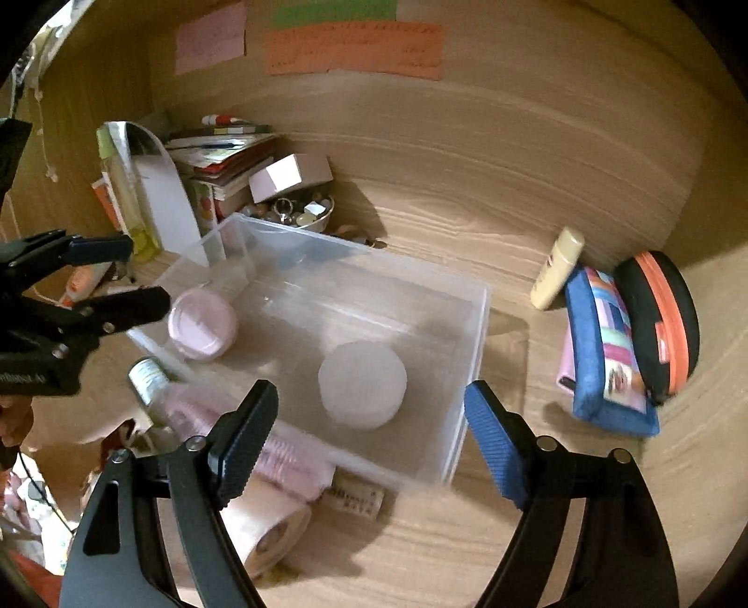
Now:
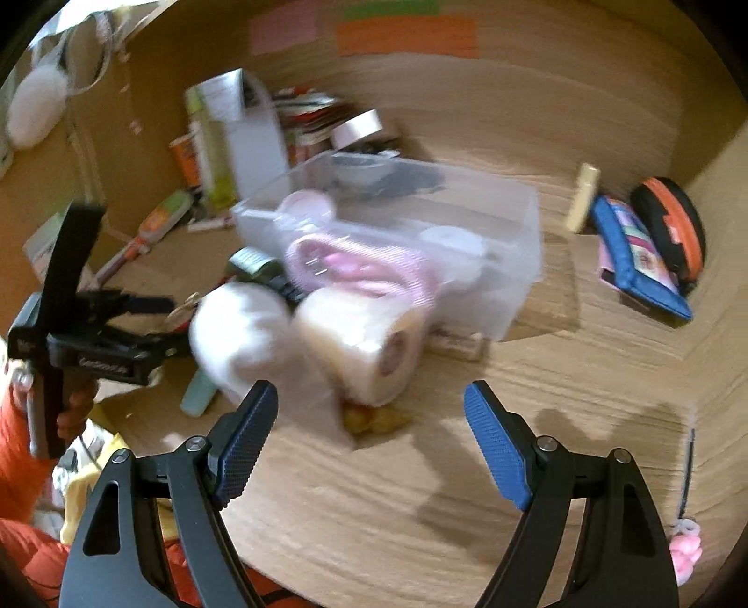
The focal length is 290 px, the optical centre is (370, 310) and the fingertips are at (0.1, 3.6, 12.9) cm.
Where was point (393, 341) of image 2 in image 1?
[270, 529]
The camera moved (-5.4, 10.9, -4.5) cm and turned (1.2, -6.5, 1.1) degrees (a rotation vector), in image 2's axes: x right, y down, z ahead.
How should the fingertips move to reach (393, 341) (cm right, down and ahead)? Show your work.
In image 1: (270, 529)
Lens distortion: too large to triangulate
Depth: about 16.5 cm
Right of the camera = (x - centre x) * depth / focal length = (393 - 370) * 16.5 / 290 = 1.3 cm
Down from the camera = (y - centre y) * depth / focal length = (341 - 310) * 16.5 / 290 = 1.8 cm
From the fingertips = (right, down, depth) - fingertips = (1.3, 1.8, 16.5) - (0.1, 3.6, 12.9) = (1.2, -1.8, 3.6) cm
If I closed now, would that point be between the fingertips? no
